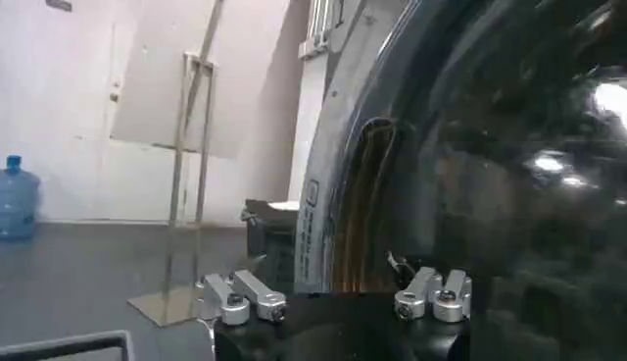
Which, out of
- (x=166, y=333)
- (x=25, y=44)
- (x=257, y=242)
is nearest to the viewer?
(x=166, y=333)

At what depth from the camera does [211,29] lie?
1345 mm

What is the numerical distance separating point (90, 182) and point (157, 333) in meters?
2.327

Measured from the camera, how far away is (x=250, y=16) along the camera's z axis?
144.2 centimetres

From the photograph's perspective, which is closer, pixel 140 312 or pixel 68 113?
pixel 140 312

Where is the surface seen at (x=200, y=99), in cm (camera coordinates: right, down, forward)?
(-52.0, -38.6, 143.6)

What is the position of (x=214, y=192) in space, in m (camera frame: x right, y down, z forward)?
(-1.052, 0.060, 3.301)

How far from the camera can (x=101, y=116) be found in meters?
2.865

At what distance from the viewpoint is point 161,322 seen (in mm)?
1220

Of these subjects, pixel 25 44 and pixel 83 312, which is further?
pixel 25 44

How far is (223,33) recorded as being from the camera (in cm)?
139.0

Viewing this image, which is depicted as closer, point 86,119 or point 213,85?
point 213,85

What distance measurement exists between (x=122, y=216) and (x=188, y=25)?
2.403 m

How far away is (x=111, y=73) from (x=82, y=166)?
86.3 cm

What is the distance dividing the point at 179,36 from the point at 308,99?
0.962m

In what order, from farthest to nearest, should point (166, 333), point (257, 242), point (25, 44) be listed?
point (25, 44)
point (257, 242)
point (166, 333)

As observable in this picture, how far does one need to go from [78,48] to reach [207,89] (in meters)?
2.112

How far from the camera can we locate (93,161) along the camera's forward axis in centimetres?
287.7

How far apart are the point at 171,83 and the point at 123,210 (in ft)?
7.297

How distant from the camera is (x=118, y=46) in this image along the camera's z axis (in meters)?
2.864

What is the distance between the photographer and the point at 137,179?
10.121ft

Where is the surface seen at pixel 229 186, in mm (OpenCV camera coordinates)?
(-915, 1, 3387)

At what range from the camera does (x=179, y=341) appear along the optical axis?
1114mm
